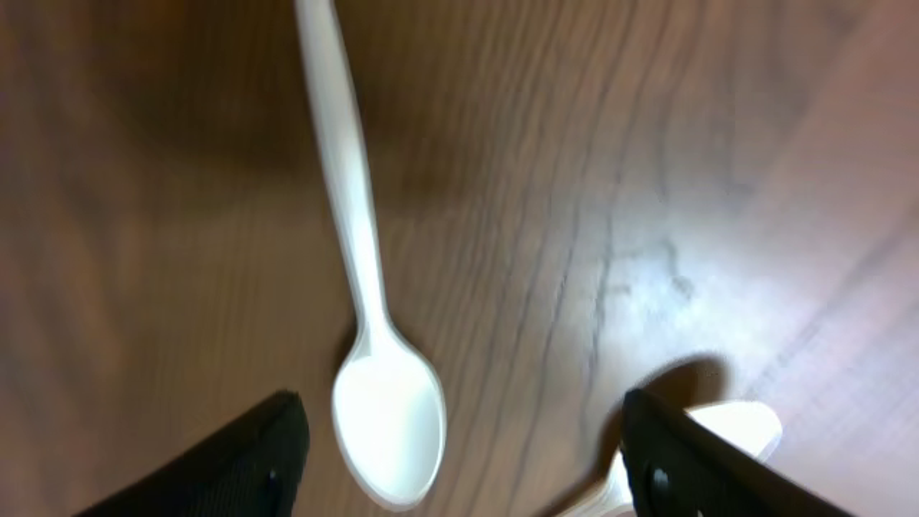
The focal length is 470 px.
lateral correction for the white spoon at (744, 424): right
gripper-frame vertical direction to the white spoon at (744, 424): down
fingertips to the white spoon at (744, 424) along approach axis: 5.9 cm
